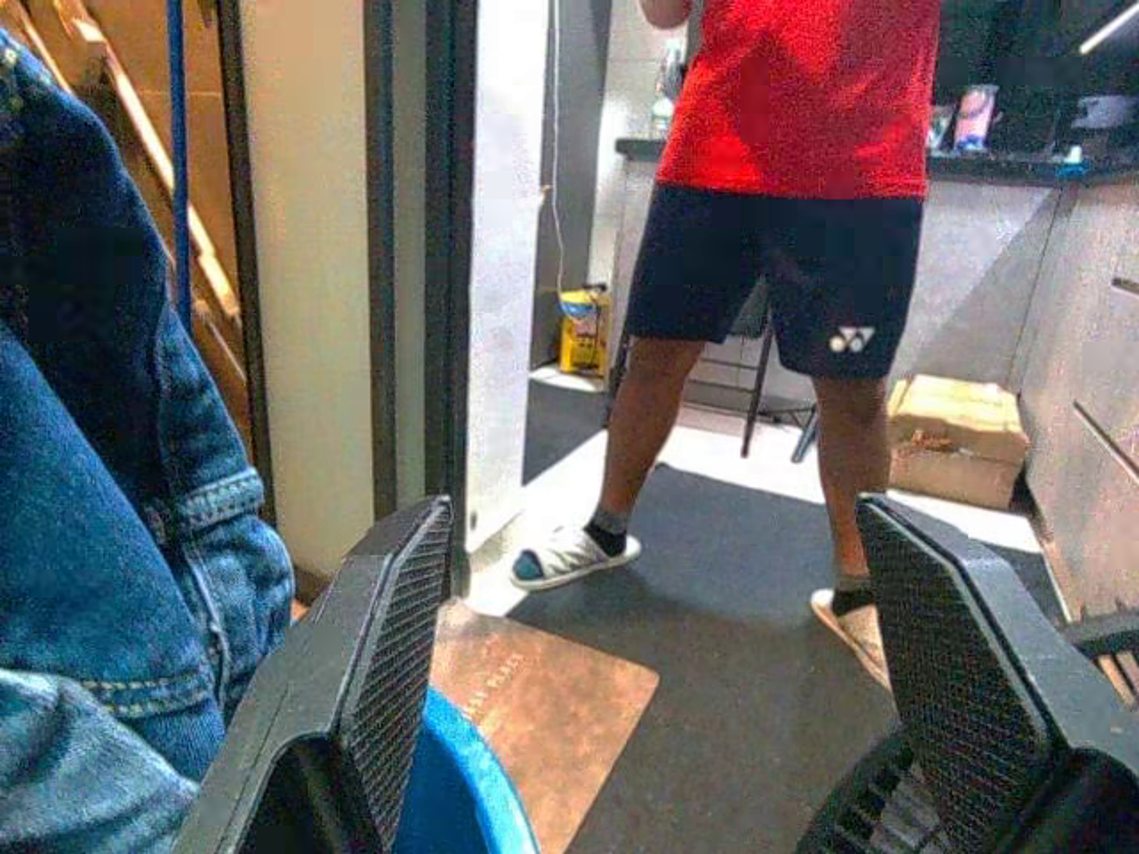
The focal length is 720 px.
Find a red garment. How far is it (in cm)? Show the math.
Position in the image: (808, 93)
Edges: (680, 99), (929, 99)
Apparent span = 929 - 680 = 249 px
True span ≈ 32.6 cm
Depth = focal length * true span / apparent span = 720 * 32.6 / 249 = 94.3 cm
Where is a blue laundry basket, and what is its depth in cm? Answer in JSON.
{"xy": [460, 808], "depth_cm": 23.0}
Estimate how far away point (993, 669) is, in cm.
7.4
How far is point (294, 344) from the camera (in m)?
1.052
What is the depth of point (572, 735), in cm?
93.7
